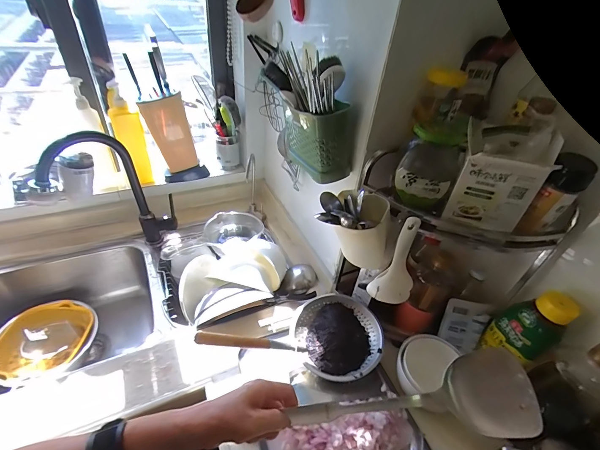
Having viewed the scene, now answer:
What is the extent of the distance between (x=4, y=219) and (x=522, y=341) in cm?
121.7

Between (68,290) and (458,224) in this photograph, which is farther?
(68,290)

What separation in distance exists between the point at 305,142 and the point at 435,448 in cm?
57.4

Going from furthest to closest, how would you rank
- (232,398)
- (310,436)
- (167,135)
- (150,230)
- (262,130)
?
(167,135) → (262,130) → (150,230) → (310,436) → (232,398)

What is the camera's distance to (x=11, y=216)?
81.8cm

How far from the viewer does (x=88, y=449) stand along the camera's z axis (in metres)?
0.329

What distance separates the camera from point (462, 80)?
505mm

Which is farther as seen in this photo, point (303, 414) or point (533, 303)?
point (533, 303)

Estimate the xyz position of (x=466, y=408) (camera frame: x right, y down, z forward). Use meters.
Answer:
(0.203, 0.224, 0.379)

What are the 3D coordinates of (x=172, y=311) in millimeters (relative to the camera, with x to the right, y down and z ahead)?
(-302, 203, 735)

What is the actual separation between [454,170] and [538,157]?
4.11 inches

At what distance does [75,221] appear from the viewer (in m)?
0.872

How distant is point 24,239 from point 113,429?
2.502 feet

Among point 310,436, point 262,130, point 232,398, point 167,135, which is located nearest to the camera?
point 232,398

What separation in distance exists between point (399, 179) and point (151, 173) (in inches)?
28.80

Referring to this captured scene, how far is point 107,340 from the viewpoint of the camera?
0.856m

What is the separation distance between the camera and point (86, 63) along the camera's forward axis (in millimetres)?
734

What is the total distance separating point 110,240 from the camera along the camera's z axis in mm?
885

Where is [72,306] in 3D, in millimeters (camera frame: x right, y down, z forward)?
(-613, 219, 838)

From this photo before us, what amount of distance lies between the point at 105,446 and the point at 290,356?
34.4 centimetres

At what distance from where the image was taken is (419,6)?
0.445 meters

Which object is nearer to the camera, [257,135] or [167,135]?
[257,135]

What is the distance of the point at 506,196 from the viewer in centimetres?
45.6
